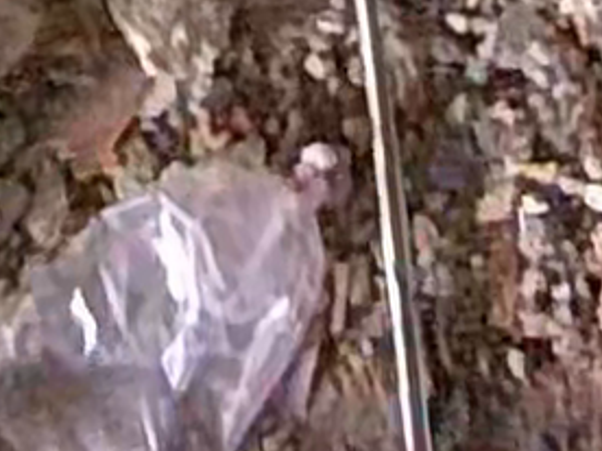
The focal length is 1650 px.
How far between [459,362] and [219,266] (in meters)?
0.112

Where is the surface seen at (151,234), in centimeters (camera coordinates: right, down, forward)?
(-6.2, 0.4, 70.1)

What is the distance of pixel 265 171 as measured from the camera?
701mm

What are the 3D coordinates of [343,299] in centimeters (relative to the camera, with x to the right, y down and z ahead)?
(1.8, 3.2, 71.2)

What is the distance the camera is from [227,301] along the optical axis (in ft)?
2.295

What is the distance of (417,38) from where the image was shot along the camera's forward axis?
0.713 m

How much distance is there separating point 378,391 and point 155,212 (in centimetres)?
12.2

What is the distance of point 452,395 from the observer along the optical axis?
2.346 feet

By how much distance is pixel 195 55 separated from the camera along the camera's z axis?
699 mm

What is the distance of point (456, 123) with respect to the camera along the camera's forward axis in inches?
28.17

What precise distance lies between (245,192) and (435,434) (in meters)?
0.133

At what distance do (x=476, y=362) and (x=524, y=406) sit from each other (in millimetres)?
28

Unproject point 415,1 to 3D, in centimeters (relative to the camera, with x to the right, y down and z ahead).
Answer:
(4.9, -9.7, 71.2)

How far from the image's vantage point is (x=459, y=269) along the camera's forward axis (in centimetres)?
71.7

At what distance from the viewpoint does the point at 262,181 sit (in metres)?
0.700

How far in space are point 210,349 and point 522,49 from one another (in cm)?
18.6

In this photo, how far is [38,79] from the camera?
0.708 meters

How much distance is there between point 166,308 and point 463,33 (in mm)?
173
